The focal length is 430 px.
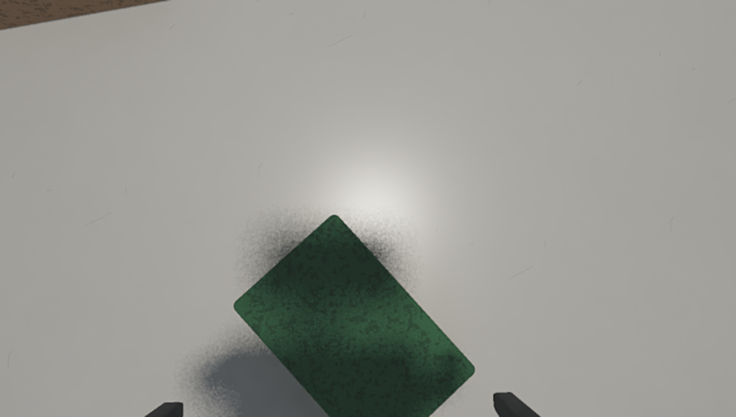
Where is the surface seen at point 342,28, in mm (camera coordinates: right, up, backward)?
(-16, 110, -266)

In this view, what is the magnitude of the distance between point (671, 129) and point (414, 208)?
16.7 centimetres

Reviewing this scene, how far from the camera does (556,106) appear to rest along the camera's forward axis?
0.27 m

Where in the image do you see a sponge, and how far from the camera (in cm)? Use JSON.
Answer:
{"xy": [352, 330], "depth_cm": 22.3}

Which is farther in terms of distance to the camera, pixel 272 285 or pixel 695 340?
pixel 695 340

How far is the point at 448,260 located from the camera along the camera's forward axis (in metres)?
0.26

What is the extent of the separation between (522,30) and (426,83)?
0.07m

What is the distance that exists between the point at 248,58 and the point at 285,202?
0.09 metres

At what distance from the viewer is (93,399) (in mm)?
248

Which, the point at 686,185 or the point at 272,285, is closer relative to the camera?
the point at 272,285

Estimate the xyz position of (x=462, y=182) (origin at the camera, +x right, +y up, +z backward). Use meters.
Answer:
(0.057, 0.015, -0.262)

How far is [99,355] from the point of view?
250 mm

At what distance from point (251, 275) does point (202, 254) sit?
3.1 centimetres

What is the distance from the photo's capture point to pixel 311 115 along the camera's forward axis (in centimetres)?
26.2

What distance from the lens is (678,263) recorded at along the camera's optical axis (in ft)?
0.86

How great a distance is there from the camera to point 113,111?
25.9 cm

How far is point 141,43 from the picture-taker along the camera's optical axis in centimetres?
26.2

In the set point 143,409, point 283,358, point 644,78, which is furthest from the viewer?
point 644,78
